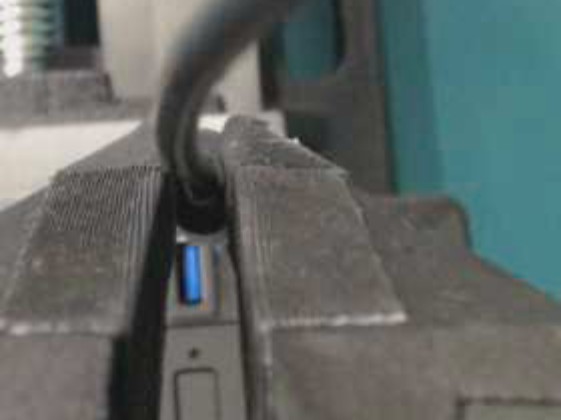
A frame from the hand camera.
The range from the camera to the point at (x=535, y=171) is 31.8 cm.
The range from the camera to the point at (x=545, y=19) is 32.2 cm.
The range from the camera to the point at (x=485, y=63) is 31.9 cm.
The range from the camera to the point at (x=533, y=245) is 31.6 cm.
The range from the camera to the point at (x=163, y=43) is 27.7 cm.
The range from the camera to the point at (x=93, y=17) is 29.6 cm.
